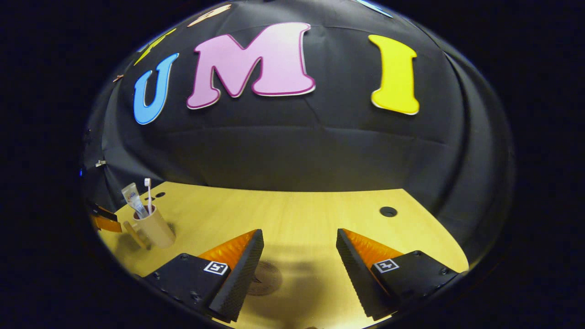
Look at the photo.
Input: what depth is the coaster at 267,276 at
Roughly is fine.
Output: 18 centimetres from the camera.
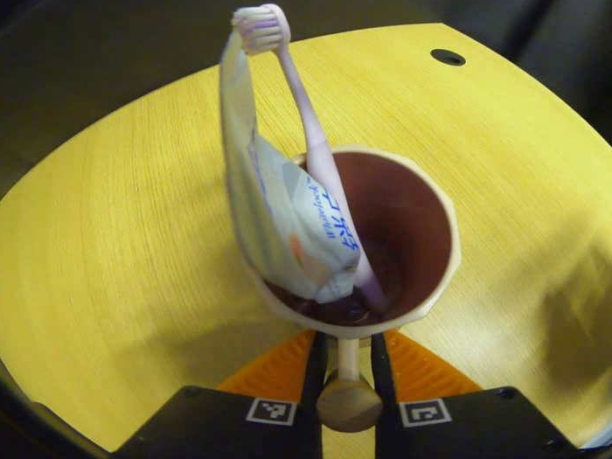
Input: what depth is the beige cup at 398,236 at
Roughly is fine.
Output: 14 centimetres from the camera.
